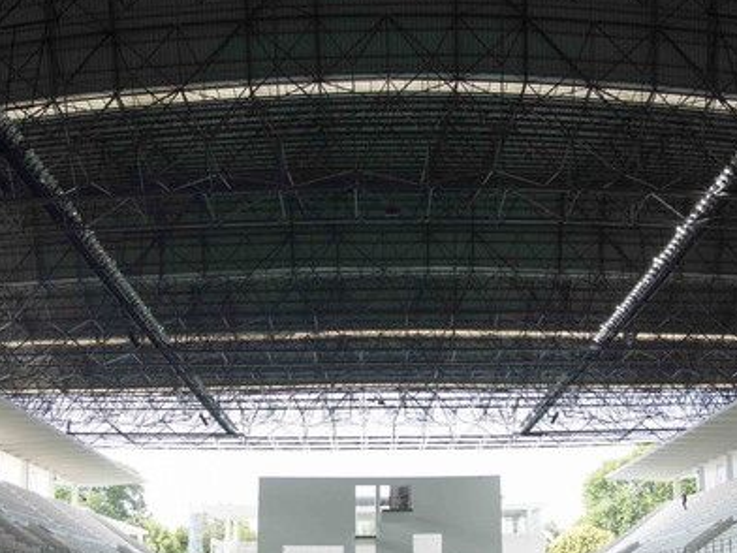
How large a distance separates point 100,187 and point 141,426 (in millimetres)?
25126

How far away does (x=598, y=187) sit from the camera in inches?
918

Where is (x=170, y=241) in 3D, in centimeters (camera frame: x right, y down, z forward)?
(-573, -96, 2860)

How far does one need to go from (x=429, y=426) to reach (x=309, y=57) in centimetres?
3369

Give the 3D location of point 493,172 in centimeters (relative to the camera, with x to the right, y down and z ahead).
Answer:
(282, -232, 2292)

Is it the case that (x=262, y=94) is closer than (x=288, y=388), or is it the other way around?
(x=262, y=94)

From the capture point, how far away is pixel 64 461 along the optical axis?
50901 millimetres

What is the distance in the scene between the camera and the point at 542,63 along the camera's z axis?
20.9 m

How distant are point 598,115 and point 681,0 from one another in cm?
295

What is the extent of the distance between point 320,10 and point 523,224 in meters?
9.39

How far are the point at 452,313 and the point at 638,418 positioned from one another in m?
19.5

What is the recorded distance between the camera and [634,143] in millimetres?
23735

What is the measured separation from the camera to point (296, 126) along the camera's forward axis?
22.8 m

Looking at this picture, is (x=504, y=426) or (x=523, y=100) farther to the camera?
(x=504, y=426)

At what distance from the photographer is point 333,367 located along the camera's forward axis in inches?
1525

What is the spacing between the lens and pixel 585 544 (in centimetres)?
7877

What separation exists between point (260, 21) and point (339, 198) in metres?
6.83

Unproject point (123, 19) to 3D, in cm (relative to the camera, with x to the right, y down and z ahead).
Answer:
(-502, -519, 2066)

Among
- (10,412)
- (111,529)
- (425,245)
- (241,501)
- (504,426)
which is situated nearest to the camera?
(425,245)

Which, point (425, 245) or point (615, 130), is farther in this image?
point (425, 245)

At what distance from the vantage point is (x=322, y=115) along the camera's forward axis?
72.9 feet

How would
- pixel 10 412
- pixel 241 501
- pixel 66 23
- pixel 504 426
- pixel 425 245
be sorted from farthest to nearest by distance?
pixel 241 501 > pixel 504 426 > pixel 10 412 > pixel 425 245 > pixel 66 23

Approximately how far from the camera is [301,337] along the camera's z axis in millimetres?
34615
